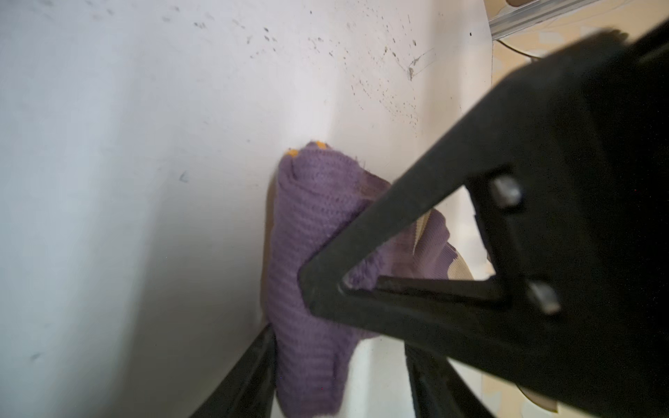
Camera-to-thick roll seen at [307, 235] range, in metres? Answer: About 0.081m
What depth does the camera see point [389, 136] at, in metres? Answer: About 0.186m
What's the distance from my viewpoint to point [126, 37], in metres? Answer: About 0.067m
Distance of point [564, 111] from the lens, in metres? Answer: About 0.039m
